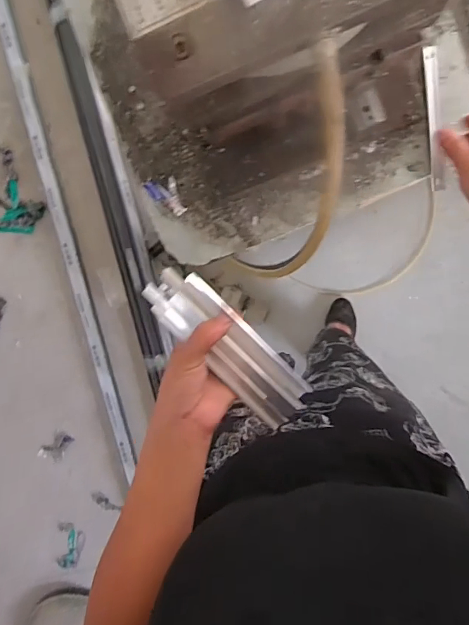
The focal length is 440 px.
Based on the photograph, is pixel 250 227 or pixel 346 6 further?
pixel 250 227

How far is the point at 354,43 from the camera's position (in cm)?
32.5

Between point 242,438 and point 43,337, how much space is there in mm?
1293

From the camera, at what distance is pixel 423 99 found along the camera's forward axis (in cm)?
51.7

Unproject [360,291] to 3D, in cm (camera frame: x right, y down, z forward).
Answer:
(43.9, -7.2, 153.9)

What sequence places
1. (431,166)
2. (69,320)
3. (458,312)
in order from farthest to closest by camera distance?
(69,320), (458,312), (431,166)

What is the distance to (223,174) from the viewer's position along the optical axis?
508 millimetres

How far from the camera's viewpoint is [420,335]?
1497 mm

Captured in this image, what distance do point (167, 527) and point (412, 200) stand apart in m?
1.214

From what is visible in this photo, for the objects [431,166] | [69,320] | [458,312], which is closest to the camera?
[431,166]

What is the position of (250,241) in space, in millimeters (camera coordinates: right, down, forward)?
(21, -91, 572)

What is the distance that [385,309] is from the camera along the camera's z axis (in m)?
1.530

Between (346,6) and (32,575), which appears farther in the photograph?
(32,575)

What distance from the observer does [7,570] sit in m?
1.783

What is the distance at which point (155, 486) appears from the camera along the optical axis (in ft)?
1.331

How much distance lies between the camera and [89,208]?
4.648 ft

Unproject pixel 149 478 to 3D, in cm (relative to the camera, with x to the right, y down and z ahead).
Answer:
(-7.8, 15.3, 40.8)

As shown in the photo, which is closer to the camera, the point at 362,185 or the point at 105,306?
the point at 362,185

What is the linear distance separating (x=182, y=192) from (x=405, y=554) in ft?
1.486

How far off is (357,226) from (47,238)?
1047mm

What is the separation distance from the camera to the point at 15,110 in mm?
1462

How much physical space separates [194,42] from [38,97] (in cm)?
141.6

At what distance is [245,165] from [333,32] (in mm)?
231
